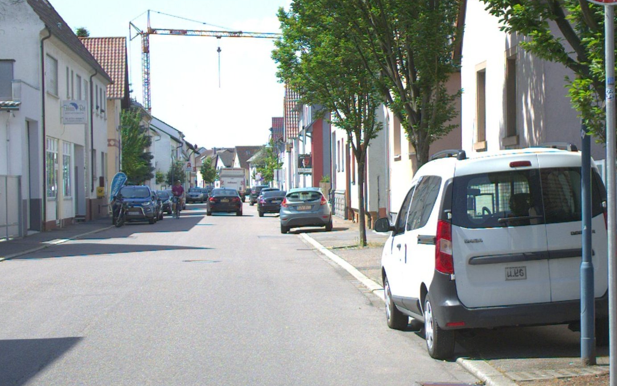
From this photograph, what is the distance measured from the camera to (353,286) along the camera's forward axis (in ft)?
74.3

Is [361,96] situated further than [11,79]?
No

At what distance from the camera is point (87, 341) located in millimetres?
14903

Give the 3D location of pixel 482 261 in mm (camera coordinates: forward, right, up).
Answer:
(12969, 1477, -576)

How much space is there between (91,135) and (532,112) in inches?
1621

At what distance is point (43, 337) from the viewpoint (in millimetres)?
15311

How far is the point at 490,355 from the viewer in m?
13.5

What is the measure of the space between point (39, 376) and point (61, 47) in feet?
142

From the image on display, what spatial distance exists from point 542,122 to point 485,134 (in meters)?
5.61

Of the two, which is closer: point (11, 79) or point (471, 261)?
point (471, 261)

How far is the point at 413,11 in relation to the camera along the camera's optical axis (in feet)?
72.8

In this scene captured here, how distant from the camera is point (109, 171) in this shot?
239 feet

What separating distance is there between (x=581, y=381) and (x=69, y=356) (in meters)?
4.77

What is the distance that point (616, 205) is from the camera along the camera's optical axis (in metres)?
13.1

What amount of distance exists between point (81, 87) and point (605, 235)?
49.6m

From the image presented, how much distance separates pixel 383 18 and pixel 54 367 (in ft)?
39.0

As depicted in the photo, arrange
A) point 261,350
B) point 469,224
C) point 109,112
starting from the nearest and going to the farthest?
point 469,224
point 261,350
point 109,112

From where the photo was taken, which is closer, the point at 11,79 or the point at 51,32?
the point at 11,79

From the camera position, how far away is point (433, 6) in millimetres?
22091

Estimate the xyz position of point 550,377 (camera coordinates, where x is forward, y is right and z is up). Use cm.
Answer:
(1171, 186, -140)

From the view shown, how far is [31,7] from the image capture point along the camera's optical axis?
52.1m

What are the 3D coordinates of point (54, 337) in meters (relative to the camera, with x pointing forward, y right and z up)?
(15.29, -2.55, -1.44)

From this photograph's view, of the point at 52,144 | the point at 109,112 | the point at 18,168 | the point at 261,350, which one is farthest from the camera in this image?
the point at 109,112
